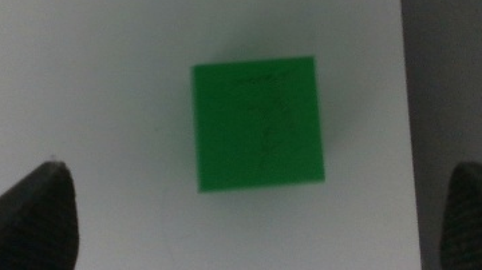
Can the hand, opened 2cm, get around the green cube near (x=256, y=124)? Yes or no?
No

